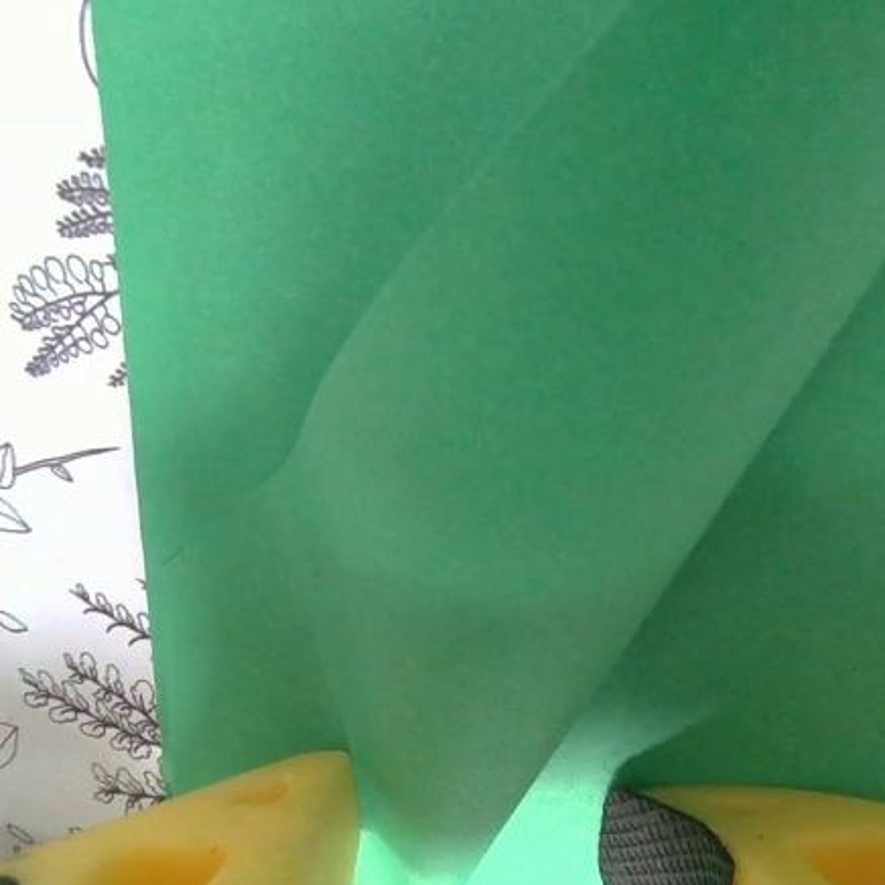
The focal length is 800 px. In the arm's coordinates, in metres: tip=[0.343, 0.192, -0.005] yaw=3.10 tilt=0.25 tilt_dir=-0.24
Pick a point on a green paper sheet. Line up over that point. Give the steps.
Green paper sheet: at (640, 384)
Going straight down, the gripper lands at: (519, 782)
Offset right in the picture ≈ 0.013 m
Offset up in the picture ≈ 0.052 m
Picture right, in the arm's axes = (cos(yaw), sin(yaw)) = (cos(3.10), sin(3.10)) = (-0.999, 0.042)
Picture up, in the arm's axes = (-sin(yaw), cos(yaw)) = (-0.042, -0.999)
Move = offset right · picture right + offset up · picture up = 0.013 · (-0.999, 0.042) + 0.052 · (-0.042, -0.999) = (-0.015, -0.051) m
New position = tip + move = (0.343, 0.192) + (-0.015, -0.051) = (0.328, 0.141) m
Distance to move = √((-0.015)² + (-0.051)²) = 0.053 m
Lined up before the move (within 0.02 m)? 0.053 ≥ 0.02, so no
